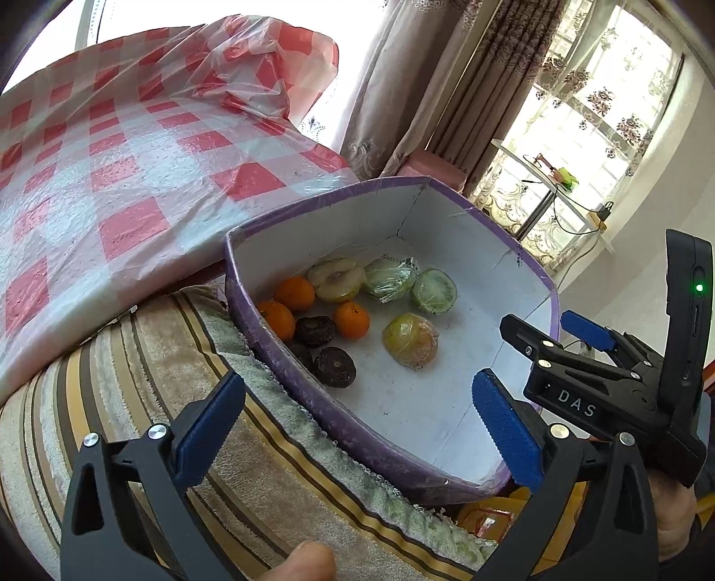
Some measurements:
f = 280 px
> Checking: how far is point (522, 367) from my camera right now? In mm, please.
286 millimeters
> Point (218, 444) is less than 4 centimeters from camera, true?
no
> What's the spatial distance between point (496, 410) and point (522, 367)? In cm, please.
25.7 centimeters
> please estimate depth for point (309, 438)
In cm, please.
12.5 centimeters
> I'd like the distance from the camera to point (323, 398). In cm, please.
12.6 centimeters
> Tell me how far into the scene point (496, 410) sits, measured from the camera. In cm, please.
8.3 centimeters
